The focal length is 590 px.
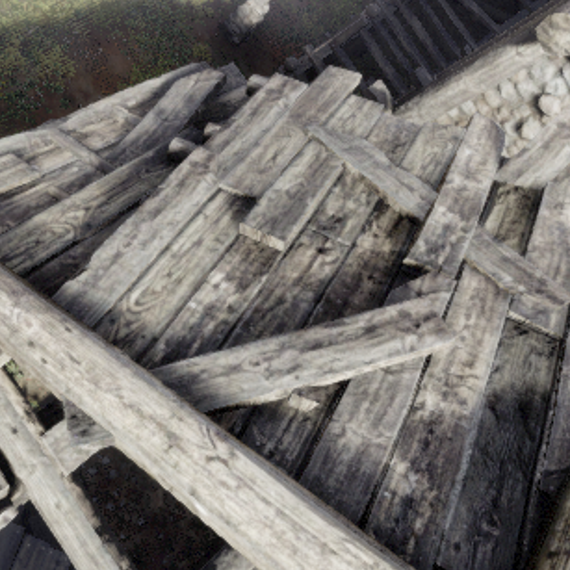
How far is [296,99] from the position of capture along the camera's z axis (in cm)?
608

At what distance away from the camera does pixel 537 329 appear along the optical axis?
4.67 m

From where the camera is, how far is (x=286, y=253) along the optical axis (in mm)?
4642

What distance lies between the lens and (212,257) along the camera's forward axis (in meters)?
4.45

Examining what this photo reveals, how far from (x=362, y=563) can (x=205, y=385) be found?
4.24 feet

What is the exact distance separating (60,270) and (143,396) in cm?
160

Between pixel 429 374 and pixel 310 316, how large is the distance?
2.77 ft

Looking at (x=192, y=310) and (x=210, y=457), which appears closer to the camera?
(x=210, y=457)

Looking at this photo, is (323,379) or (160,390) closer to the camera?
(160,390)

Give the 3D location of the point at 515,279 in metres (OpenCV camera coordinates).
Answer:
(1.66, -0.05, 4.89)

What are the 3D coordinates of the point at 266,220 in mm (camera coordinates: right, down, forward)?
(-177, -504, 4648)

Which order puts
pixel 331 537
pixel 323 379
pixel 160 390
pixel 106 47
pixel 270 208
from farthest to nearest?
pixel 106 47 → pixel 270 208 → pixel 323 379 → pixel 160 390 → pixel 331 537

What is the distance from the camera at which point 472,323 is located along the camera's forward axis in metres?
4.54

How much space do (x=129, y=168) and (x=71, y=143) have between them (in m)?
0.78

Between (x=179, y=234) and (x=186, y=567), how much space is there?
7.00 m

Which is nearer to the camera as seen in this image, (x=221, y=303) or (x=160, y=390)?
(x=160, y=390)

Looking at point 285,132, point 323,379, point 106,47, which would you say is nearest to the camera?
point 323,379

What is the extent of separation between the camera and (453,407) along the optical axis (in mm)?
4039

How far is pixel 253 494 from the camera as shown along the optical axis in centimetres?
308

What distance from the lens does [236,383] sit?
3681 millimetres

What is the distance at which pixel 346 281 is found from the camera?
4.58 metres

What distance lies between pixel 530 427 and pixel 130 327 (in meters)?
2.60

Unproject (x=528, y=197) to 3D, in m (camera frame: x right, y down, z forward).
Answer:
(2.05, -0.77, 5.71)
